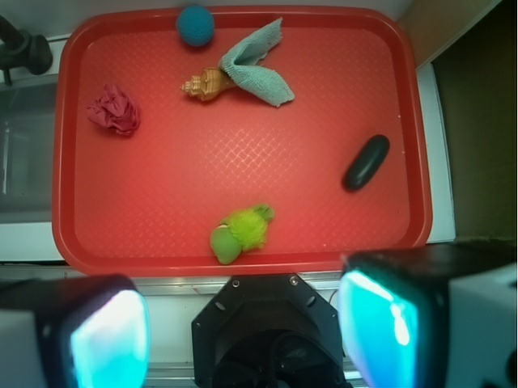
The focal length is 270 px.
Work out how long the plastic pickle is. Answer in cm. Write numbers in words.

Seven centimetres.

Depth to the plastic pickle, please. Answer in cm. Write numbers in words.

Twenty-eight centimetres.

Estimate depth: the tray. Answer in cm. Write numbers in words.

Twenty-eight centimetres.

